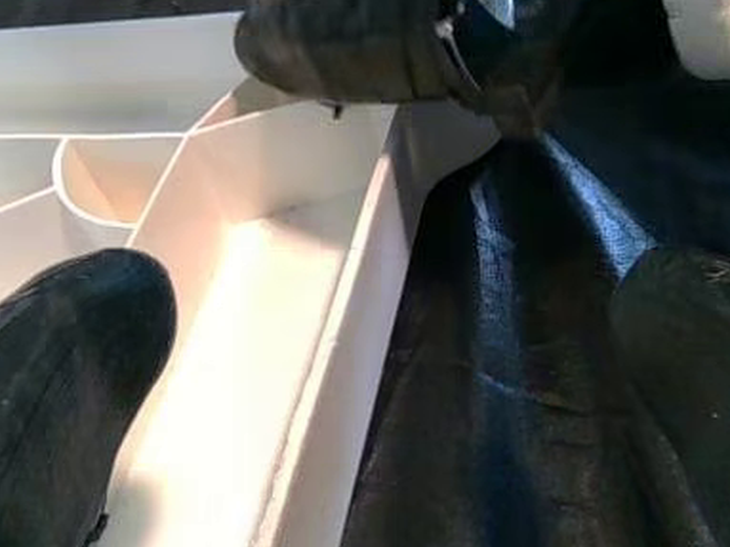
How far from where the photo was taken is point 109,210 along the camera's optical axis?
19.0cm

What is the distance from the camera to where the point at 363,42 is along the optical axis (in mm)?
142

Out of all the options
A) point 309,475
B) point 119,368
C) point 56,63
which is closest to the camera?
point 119,368

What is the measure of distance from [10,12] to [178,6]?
9.6 cm

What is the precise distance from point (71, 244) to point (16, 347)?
0.387ft

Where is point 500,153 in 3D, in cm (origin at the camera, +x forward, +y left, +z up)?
(18.8, -3.3, 2.9)

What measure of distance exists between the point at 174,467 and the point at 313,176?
0.238 ft

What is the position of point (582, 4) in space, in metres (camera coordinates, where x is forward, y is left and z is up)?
(0.138, -0.039, 0.048)

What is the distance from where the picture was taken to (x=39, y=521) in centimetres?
6.8

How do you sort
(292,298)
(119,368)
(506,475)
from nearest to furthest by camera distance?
1. (119,368)
2. (506,475)
3. (292,298)

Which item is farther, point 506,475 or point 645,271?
point 506,475

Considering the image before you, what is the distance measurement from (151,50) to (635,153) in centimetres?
13.8

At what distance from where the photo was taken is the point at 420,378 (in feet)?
0.497

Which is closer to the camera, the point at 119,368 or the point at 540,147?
the point at 119,368

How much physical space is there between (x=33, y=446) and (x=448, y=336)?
10.1cm

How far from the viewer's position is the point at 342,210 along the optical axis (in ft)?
0.581

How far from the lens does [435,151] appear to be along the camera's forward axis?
0.179 m

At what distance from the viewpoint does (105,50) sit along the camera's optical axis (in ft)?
0.747

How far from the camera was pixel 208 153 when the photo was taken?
0.174 meters

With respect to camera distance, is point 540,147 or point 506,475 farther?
point 540,147

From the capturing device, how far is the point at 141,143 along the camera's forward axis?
179mm

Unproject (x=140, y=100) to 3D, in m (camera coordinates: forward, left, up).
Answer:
(0.237, 0.070, 0.054)
